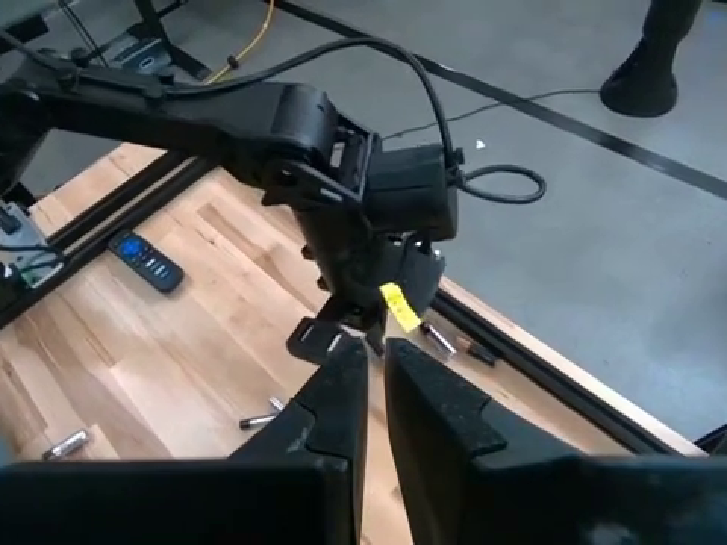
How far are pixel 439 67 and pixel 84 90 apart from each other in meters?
2.162

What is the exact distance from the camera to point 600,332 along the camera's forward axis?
1460 mm

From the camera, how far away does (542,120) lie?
199.2 centimetres

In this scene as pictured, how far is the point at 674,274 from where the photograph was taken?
60.75 inches

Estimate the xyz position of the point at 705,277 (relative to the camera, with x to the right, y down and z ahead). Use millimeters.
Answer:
(1015, 16, 1525)

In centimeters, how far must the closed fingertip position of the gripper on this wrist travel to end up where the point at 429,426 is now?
3.7

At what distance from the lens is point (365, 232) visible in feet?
1.309

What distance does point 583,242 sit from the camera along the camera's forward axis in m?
1.645

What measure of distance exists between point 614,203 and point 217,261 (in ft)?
4.931

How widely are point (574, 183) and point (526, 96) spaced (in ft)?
1.700

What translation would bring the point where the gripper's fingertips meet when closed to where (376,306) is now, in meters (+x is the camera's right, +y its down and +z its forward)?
(0.007, 0.013, 0.353)

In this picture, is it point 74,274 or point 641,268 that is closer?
point 74,274

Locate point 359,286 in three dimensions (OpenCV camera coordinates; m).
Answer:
(-0.004, 0.013, 0.438)

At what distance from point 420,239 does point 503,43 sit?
7.306ft

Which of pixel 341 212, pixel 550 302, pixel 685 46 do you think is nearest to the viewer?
pixel 341 212

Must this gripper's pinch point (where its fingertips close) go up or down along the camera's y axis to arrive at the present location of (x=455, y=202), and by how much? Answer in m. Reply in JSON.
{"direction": "up", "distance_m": 0.073}

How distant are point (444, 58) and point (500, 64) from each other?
0.258 metres

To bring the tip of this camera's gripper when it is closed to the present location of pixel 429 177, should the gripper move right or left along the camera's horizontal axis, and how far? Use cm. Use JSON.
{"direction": "right", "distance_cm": 4.3}

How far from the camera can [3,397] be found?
1.897ft

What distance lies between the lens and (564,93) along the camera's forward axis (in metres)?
2.068

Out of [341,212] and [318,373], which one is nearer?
[318,373]

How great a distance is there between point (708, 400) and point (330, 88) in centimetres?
188.0

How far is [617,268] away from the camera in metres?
1.575

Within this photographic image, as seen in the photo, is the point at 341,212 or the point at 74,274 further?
the point at 74,274

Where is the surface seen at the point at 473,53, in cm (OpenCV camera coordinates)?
(50.0, -100.8, 229.9)

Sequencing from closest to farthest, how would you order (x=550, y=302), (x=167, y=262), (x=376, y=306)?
(x=376, y=306), (x=167, y=262), (x=550, y=302)

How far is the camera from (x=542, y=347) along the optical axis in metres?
0.536
